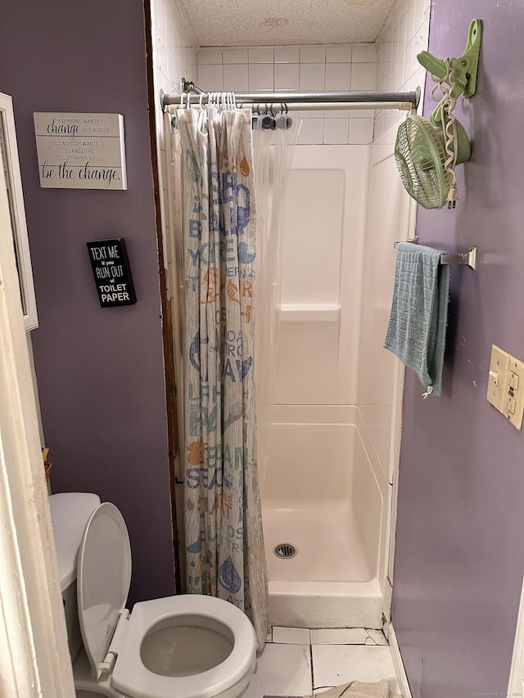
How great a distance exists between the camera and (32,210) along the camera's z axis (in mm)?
1577

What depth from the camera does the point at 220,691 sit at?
1325 millimetres

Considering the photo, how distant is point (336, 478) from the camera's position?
2.71 metres

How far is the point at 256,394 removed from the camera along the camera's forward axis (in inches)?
74.1

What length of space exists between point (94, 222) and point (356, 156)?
1.35 meters

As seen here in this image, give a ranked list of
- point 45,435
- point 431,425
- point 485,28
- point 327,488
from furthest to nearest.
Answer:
point 327,488 → point 45,435 → point 431,425 → point 485,28

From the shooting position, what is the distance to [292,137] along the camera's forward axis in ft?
5.49

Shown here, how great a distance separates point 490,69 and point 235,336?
3.33 feet

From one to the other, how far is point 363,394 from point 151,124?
1525 millimetres

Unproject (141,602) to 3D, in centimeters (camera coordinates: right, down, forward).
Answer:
(-39, 81, 162)

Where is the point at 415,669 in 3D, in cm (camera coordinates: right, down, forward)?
(48, 99, 158)

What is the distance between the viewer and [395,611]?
1.85 m

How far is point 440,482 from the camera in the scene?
1.33 m

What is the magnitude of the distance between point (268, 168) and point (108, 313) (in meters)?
0.72

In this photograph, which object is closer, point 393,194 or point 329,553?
point 393,194

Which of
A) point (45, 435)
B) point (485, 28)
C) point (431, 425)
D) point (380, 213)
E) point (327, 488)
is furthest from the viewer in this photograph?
point (327, 488)

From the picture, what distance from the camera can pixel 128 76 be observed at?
1.50 m

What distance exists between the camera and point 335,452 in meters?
2.69

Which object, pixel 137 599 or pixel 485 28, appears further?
pixel 137 599

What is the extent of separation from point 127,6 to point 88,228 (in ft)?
2.10

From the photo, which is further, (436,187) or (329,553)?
(329,553)

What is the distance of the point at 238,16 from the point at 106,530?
195cm

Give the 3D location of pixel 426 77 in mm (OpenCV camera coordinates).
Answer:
(479, -790, 1478)
